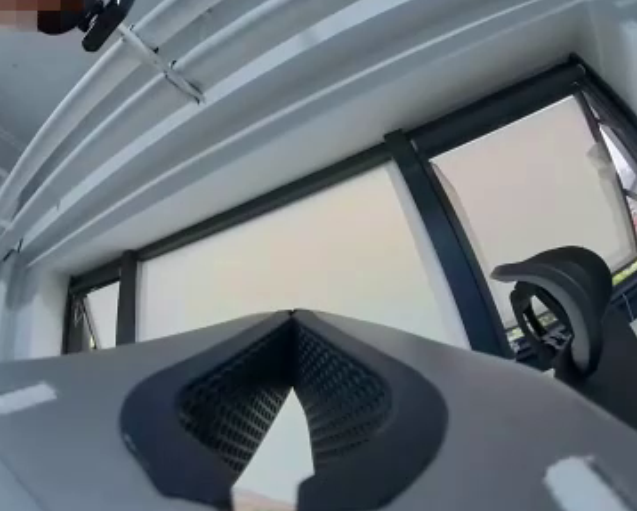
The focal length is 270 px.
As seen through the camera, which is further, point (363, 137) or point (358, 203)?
point (358, 203)

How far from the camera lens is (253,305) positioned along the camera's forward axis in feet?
3.823

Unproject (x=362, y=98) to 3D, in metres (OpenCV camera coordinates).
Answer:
(0.151, -0.500, 0.769)

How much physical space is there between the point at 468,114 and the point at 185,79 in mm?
1065

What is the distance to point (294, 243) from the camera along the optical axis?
3.790 feet

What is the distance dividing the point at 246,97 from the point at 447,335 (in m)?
1.127

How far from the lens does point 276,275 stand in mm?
1155

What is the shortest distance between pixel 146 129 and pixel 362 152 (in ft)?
2.996

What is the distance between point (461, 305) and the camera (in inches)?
30.55

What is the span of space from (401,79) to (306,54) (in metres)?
0.355

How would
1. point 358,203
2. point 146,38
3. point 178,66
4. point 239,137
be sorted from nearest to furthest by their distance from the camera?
1. point 146,38
2. point 178,66
3. point 239,137
4. point 358,203

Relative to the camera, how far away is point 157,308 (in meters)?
1.388

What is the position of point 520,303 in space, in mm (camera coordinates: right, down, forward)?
(320, 92, 394)

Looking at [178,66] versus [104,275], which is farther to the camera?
[104,275]

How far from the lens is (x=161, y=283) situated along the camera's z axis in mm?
1418

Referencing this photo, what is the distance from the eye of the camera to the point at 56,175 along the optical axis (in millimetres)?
981

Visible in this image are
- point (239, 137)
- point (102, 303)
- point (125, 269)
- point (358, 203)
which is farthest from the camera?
point (102, 303)

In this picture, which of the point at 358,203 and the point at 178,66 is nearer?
the point at 178,66

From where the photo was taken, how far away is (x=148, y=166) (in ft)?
3.705

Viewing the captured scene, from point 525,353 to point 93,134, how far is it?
1.761 m

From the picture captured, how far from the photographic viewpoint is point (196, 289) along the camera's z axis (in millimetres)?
1308

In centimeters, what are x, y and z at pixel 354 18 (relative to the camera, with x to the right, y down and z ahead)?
(14.2, -78.1, 67.7)

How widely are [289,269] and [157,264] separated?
887 mm
